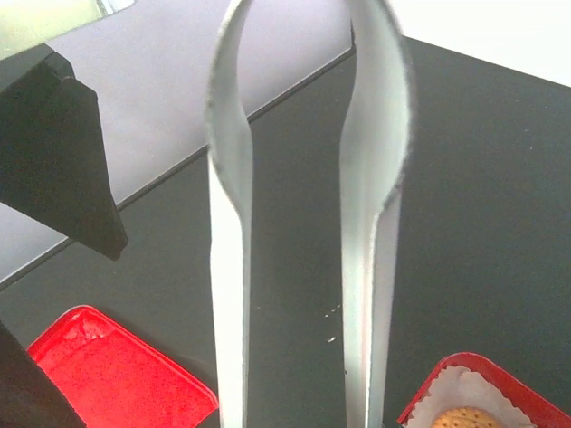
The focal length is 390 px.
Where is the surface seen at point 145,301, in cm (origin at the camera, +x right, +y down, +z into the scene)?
(-12.8, 8.0, 36.0)

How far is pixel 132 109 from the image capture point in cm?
44.5

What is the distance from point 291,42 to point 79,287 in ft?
1.37

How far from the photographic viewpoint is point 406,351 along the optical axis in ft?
0.95

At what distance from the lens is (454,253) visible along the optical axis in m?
0.33

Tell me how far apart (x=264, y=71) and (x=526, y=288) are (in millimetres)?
417

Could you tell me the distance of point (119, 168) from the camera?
18.10 inches

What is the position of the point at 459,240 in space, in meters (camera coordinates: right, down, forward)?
(0.152, 0.023, 0.340)

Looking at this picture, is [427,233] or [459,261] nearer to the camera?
[459,261]

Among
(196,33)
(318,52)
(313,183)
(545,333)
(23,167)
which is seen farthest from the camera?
(318,52)

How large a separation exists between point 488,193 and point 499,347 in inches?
5.88

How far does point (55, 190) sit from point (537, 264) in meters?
0.34

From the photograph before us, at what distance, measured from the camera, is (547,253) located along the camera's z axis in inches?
12.44

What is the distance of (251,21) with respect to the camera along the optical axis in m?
0.50

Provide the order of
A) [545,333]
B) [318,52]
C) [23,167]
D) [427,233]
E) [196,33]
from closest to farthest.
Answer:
[23,167], [545,333], [427,233], [196,33], [318,52]

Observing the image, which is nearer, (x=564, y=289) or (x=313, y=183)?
(x=564, y=289)

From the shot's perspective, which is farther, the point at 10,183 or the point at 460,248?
the point at 460,248

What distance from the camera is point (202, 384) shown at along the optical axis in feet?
0.95

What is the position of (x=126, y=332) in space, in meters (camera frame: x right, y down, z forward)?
(-0.136, 0.101, 0.336)

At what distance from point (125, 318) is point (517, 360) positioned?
1.040 feet

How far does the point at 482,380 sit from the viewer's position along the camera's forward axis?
24.0cm

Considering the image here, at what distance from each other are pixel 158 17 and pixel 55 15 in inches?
14.97

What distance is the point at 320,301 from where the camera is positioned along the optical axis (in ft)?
1.07
